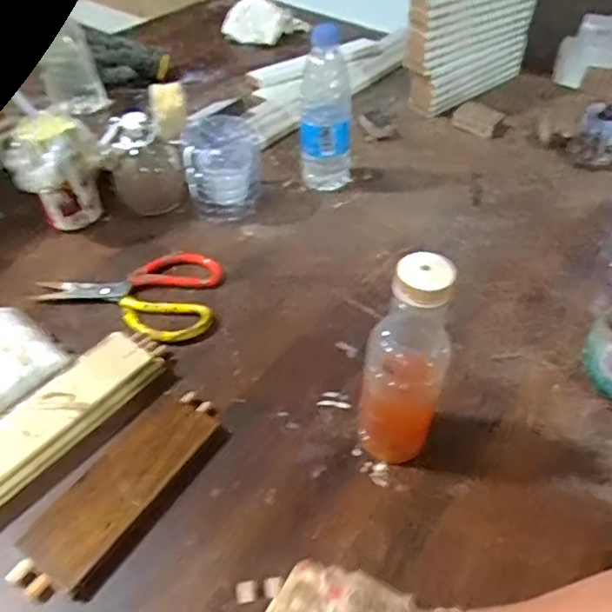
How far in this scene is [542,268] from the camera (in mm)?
683

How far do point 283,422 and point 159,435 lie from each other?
0.11 m

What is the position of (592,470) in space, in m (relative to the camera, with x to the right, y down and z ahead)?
(0.256, 0.147, 0.510)

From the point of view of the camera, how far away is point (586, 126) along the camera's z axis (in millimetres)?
777

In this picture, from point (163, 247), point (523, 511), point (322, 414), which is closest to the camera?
point (523, 511)

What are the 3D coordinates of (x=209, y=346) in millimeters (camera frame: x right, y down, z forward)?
(-103, 43, 604)

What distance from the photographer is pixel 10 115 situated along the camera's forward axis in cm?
79.6

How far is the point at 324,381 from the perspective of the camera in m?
0.58

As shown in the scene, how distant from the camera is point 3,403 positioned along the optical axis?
0.51m

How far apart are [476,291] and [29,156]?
0.54m

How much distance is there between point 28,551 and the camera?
1.435ft

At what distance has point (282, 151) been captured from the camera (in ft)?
2.96

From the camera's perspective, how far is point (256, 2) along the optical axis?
3.706 feet

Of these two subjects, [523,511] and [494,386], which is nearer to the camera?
[523,511]

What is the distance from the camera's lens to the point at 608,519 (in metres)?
0.48

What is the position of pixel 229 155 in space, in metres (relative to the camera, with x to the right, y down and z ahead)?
(-0.098, -0.195, 0.737)

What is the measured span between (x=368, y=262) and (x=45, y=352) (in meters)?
0.38

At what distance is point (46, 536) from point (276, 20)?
1019 millimetres

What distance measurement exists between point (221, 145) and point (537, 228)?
424 mm

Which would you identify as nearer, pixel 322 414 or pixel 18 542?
pixel 18 542

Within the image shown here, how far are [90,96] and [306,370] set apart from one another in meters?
0.64

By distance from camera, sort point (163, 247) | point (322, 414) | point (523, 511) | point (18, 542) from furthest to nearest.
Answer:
point (163, 247) → point (322, 414) → point (523, 511) → point (18, 542)

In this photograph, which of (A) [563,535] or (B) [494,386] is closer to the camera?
(A) [563,535]
